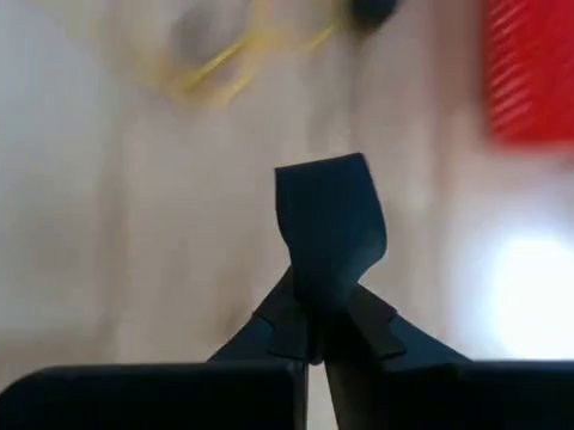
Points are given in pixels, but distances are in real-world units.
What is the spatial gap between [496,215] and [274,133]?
4.80 inches

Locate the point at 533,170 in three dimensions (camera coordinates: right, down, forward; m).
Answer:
(0.130, -0.024, 0.206)

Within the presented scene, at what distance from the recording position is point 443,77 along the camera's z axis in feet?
0.613

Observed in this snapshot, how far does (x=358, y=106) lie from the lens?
0.170 m

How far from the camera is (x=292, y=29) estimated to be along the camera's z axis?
6.31 inches

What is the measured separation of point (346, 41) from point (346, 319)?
0.445 feet

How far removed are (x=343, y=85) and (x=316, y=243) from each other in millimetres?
111

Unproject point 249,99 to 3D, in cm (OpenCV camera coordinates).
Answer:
(-1.5, -4.5, 15.3)

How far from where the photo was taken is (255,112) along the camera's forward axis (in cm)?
15.4

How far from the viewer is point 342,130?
0.167 meters

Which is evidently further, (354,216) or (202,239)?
(202,239)

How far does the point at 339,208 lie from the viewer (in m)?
0.079

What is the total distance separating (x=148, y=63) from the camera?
0.140 metres

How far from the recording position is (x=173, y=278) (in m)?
0.141

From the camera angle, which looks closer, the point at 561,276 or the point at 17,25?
the point at 17,25

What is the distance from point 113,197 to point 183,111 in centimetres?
4.0

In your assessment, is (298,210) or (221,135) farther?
(221,135)
